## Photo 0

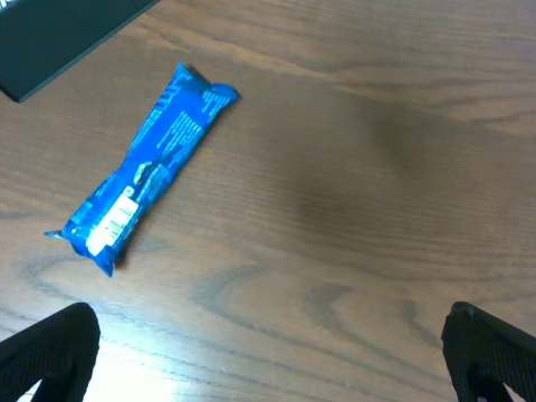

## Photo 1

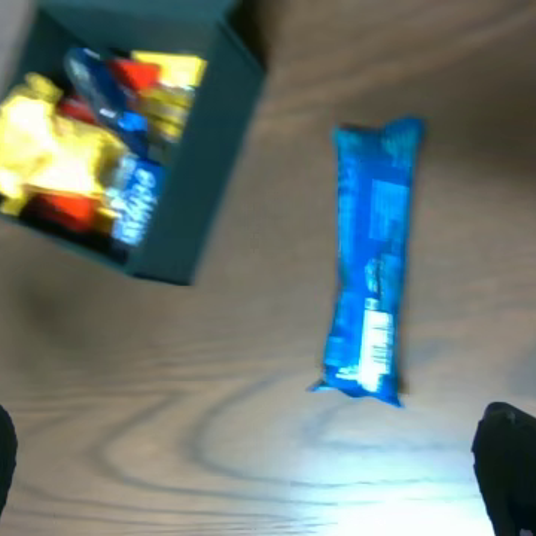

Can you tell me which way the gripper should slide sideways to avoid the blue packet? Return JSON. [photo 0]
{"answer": "right"}
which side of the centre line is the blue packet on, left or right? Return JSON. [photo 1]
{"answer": "right"}
